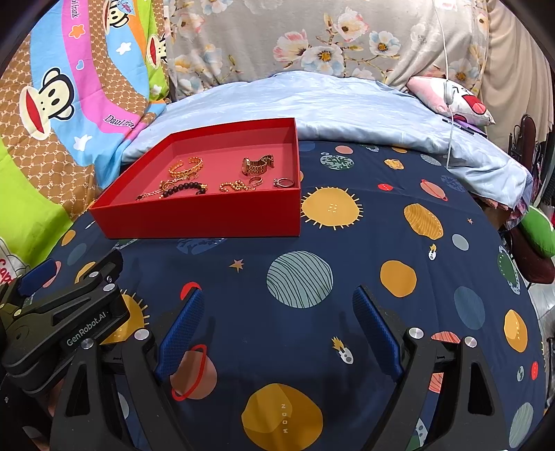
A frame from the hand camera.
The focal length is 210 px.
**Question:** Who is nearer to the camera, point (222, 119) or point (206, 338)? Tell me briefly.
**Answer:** It looks like point (206, 338) is nearer.

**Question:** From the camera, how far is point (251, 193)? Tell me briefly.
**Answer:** About 160 millimeters.

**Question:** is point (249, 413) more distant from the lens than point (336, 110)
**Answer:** no

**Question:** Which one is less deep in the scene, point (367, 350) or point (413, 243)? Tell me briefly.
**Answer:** The nearer one is point (367, 350).

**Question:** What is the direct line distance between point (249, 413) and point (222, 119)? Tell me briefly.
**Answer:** The distance is about 505 millimeters.

